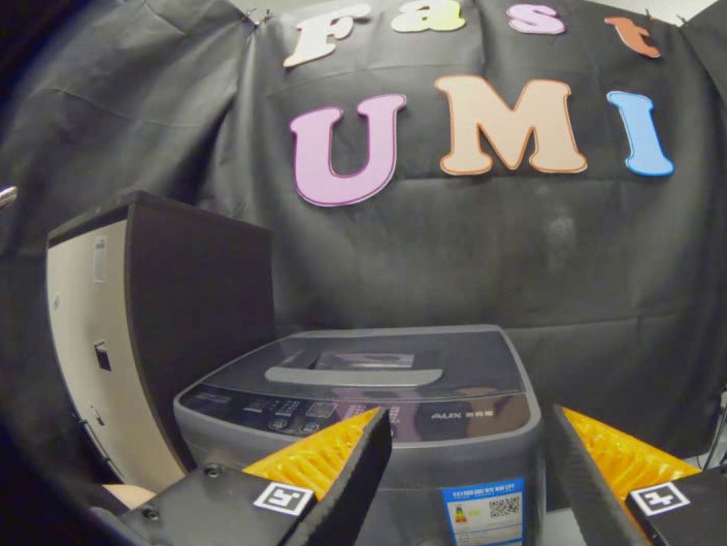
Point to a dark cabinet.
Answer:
(163, 309)

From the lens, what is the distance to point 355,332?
0.585 metres

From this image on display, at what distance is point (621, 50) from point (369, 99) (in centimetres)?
74.9

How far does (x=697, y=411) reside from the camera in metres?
0.515

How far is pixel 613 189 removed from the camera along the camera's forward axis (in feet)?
1.838

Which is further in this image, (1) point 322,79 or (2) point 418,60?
(1) point 322,79

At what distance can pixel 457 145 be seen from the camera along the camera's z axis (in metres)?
0.636

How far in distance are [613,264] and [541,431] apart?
20.94 inches

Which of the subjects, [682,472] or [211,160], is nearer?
[682,472]

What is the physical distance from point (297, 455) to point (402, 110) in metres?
0.769

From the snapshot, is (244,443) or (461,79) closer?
(244,443)

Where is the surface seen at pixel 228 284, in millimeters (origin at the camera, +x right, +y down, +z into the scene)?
(-203, 17, 471)

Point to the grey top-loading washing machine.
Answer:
[390, 432]

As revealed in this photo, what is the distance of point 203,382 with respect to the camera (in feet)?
1.234

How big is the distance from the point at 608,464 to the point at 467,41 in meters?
0.994

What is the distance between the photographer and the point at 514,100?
24.13 inches

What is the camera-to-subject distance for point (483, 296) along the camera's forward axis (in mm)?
641

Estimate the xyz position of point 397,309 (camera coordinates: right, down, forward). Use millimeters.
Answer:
(70, 86, 702)

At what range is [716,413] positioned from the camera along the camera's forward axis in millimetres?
503
